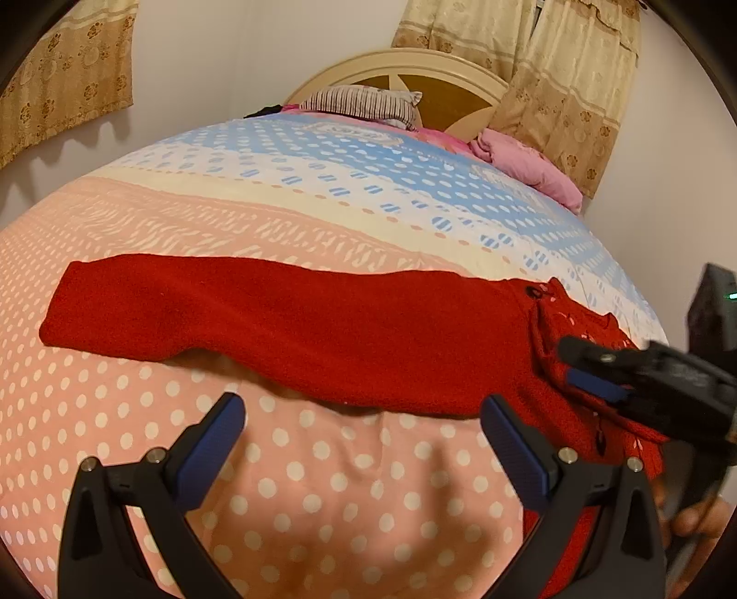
### How far is the surface at (593, 262) to the surface at (317, 123)?
Straight line: 101.3 cm.

### How far is the surface at (402, 326) to the surface at (255, 440)?
Straight line: 12.9 cm.

### How far is the surface at (563, 440) to the surface at (558, 213)?
Straight line: 96.8 cm.

### Please report the distance between the lens and the surface at (563, 440).
The depth is 15.6 cm.

### From the camera, how far is the surface at (140, 188)?
Maybe 30.7 cm.

### Ranking the surface at (558, 213) and the surface at (255, 440) by distance from the camera, which comes out farther?
The surface at (558, 213) is further.

